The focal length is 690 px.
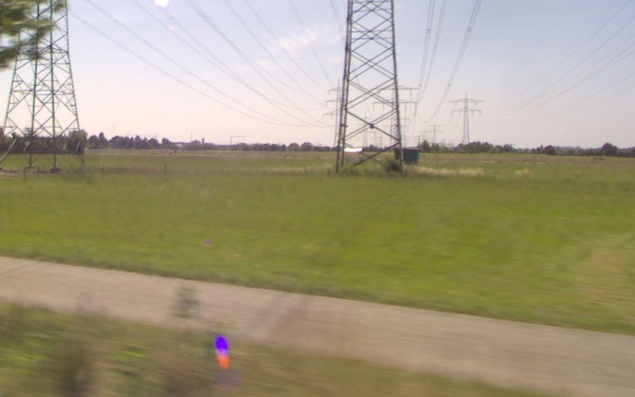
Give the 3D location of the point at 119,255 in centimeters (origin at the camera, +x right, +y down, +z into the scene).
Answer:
(-404, 116, 1377)

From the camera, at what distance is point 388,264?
47.2ft

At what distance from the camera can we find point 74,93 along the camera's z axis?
204ft

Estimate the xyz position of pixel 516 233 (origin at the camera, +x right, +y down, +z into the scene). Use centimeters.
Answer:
(524, 86, 2022)

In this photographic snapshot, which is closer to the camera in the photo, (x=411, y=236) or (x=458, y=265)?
(x=458, y=265)

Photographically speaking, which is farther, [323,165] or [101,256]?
[323,165]

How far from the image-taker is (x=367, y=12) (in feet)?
190

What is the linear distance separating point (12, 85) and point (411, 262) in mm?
53797

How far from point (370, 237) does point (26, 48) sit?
36.9 feet

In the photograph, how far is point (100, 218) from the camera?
2063 centimetres

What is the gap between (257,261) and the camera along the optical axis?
46.1 ft

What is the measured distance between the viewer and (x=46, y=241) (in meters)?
15.8

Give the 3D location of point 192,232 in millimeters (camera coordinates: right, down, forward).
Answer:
(-3271, 872, 17891)

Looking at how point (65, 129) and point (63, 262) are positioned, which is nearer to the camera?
point (63, 262)

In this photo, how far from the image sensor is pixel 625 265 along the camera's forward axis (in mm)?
16080

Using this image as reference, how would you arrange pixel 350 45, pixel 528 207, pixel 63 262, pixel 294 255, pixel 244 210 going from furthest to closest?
pixel 350 45
pixel 528 207
pixel 244 210
pixel 294 255
pixel 63 262

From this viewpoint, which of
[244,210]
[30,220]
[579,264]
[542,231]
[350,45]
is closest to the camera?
[579,264]

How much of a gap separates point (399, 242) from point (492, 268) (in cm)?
234

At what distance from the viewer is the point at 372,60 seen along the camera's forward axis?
5469 cm

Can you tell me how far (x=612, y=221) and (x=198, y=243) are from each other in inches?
601

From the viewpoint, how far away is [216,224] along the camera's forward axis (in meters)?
19.8

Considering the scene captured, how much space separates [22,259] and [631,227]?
18.0 metres

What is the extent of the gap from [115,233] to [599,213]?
18.0 m
